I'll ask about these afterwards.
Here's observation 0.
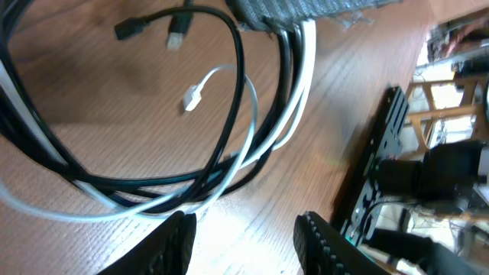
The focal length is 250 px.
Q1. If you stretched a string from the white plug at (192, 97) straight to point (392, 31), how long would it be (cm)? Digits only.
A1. 50.0

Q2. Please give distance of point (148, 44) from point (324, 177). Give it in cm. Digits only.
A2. 29.9

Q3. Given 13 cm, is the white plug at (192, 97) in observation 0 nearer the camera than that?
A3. no

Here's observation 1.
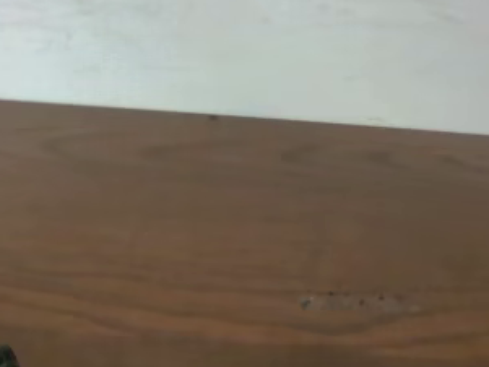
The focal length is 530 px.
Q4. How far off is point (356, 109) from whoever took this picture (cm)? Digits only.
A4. 60.6

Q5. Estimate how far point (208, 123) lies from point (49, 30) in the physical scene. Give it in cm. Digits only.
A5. 19.8

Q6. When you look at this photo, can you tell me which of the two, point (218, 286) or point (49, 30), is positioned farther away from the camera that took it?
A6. point (49, 30)

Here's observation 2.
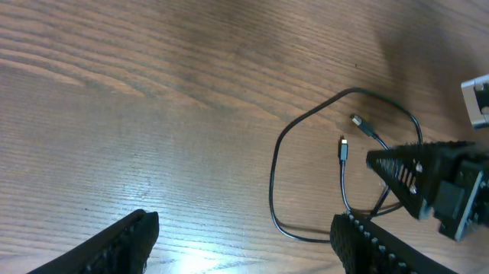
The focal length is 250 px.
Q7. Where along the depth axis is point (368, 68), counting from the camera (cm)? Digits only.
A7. 33.9

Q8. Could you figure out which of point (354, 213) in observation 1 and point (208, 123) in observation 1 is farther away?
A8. point (208, 123) in observation 1

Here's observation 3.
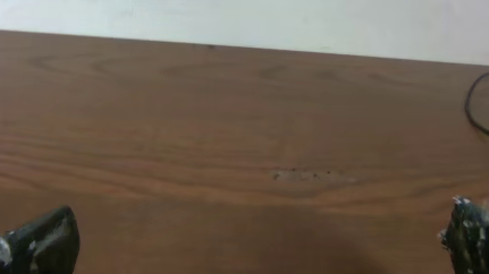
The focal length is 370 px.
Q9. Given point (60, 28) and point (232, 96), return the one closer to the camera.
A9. point (232, 96)

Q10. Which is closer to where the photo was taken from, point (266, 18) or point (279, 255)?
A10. point (279, 255)

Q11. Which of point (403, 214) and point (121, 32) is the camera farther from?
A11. point (121, 32)

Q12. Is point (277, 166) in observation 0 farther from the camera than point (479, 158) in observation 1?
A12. no

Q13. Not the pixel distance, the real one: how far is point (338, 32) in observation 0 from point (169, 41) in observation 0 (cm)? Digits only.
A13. 30.0

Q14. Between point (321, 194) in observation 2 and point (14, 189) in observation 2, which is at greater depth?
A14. point (321, 194) in observation 2

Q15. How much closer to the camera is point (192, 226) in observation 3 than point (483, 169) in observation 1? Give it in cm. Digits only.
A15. 21.9

